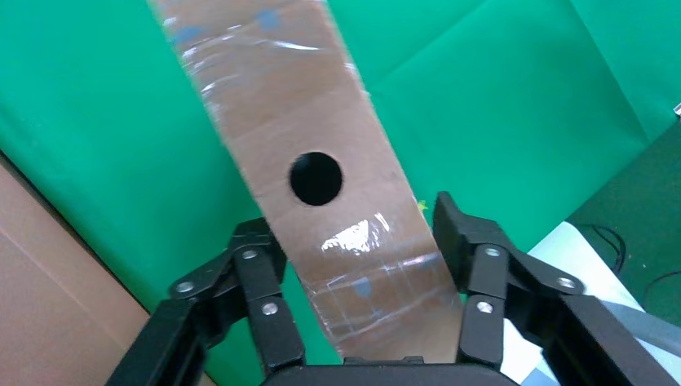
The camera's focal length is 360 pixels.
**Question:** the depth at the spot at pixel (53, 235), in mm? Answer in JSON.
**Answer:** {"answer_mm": 288}

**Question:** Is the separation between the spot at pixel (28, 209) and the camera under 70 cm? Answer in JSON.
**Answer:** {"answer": true}

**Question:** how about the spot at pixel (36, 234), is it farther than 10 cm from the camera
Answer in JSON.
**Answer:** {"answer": true}

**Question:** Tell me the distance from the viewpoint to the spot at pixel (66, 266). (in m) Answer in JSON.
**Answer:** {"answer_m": 0.279}

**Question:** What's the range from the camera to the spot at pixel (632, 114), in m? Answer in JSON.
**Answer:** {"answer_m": 0.442}

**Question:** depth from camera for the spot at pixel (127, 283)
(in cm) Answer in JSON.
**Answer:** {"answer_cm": 32.8}

